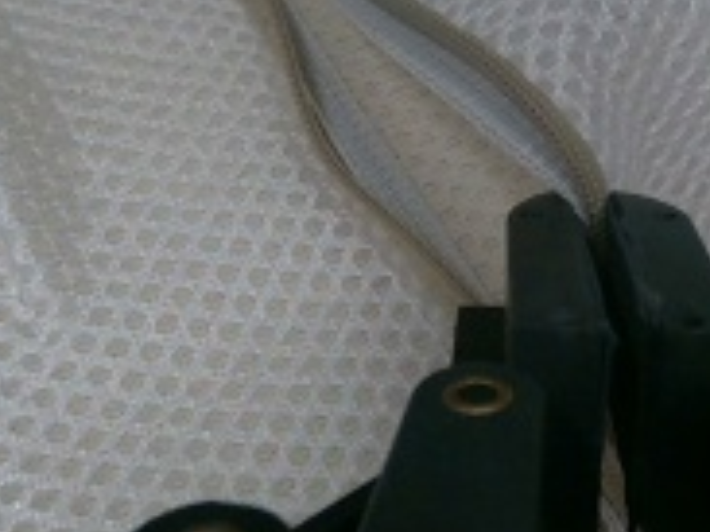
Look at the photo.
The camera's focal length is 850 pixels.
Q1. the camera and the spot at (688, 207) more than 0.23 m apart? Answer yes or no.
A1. No.

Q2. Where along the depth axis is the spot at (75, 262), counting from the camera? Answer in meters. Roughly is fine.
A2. ~0.12 m.

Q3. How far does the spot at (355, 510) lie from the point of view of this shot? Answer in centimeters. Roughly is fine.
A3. ~7 cm.

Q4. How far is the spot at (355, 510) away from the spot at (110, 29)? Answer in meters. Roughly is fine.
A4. ~0.09 m.

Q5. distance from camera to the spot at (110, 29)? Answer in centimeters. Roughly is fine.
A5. ~13 cm.

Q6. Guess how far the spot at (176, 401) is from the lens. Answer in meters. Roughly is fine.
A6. ~0.10 m.

